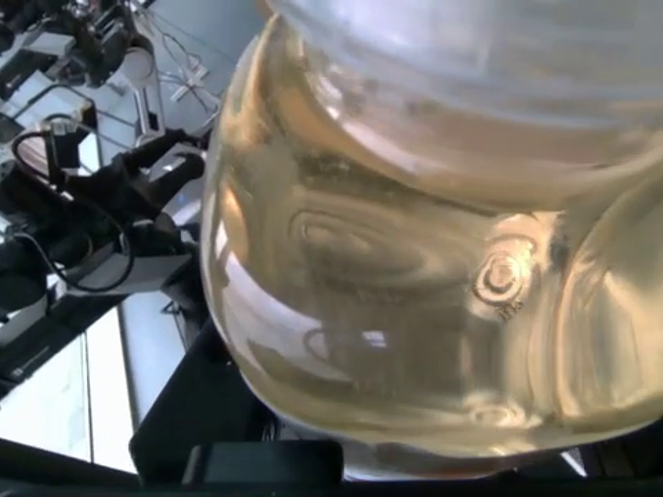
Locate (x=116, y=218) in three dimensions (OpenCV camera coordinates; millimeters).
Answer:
(-235, -33, 514)

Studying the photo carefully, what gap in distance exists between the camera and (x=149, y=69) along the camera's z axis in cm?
169.2

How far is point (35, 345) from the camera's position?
1.803 ft

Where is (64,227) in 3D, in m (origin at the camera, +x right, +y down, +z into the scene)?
(-0.281, -0.023, 0.497)

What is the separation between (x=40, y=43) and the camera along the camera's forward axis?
1.30m

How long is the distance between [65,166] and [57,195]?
1.25 inches

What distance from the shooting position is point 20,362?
1.814 ft

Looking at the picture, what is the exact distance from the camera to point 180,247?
0.57m

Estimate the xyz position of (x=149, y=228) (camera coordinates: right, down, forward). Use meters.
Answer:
(-0.209, -0.023, 0.538)

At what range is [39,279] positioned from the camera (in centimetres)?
51.7

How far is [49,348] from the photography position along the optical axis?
0.55m

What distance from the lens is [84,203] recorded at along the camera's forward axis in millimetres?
499

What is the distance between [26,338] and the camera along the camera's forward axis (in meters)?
0.54

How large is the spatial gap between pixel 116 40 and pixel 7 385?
1279 mm
